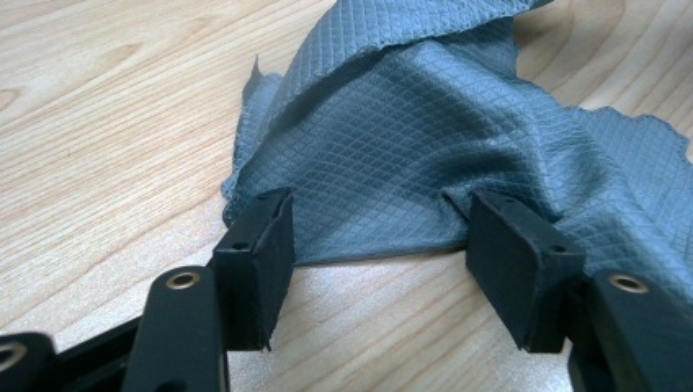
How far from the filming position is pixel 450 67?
9.2cm

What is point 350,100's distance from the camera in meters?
0.098

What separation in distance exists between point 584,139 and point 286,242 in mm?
75

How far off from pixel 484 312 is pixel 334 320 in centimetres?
4.3

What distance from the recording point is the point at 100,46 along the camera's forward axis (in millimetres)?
162

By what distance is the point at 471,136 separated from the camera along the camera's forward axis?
9.5cm

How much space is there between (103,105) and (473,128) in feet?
0.468

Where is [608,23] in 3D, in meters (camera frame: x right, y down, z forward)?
(0.125, -0.082, 0.167)

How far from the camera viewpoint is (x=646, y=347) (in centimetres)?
4.8

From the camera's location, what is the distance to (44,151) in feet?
0.430

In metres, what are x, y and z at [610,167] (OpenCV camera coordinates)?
(0.060, -0.007, 0.080)

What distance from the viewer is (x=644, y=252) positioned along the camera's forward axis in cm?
7.2

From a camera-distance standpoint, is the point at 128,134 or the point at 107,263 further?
the point at 128,134

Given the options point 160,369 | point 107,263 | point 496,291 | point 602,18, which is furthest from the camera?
point 602,18

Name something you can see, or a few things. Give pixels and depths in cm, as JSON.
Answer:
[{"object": "cloth", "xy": [409, 139], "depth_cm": 9.5}]

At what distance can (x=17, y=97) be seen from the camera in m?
0.146

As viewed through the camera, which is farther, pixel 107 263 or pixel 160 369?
pixel 107 263

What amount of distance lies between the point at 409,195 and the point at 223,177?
66mm
